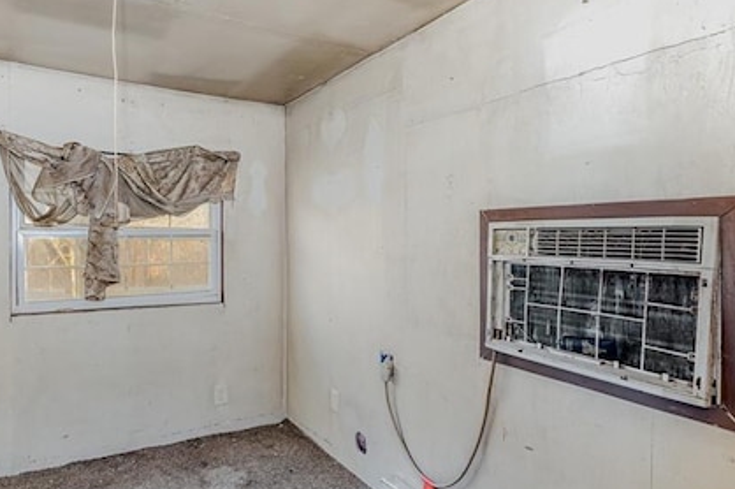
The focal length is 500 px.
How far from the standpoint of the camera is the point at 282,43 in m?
2.40

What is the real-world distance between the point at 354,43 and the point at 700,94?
59.5 inches

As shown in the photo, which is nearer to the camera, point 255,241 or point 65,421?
point 65,421

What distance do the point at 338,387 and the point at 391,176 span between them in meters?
1.30

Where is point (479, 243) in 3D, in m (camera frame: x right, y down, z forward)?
(0.43, -0.01, 2.05)

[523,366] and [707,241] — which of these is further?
[523,366]

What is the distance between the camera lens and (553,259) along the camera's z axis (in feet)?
5.74

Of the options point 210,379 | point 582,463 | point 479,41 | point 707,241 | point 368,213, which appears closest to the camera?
point 707,241

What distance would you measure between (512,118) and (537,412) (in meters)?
1.06

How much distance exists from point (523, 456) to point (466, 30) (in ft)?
5.45

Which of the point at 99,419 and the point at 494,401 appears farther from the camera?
the point at 99,419

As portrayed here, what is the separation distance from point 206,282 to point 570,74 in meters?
2.48

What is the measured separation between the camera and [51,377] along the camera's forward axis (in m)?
2.70

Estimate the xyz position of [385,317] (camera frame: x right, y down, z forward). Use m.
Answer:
(0.08, 0.37, 2.57)

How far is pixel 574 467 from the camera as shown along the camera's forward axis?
174cm

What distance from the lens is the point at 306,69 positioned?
2.79 m

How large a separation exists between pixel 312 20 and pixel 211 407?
97.0 inches

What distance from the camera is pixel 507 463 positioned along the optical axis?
1.97m

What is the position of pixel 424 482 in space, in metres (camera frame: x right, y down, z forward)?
(0.25, 1.08, 2.33)

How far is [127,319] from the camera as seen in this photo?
2938 millimetres

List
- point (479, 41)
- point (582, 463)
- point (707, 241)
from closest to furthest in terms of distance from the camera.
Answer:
point (707, 241) < point (582, 463) < point (479, 41)

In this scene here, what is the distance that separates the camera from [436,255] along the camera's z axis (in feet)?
7.41

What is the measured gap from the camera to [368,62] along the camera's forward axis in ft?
8.73
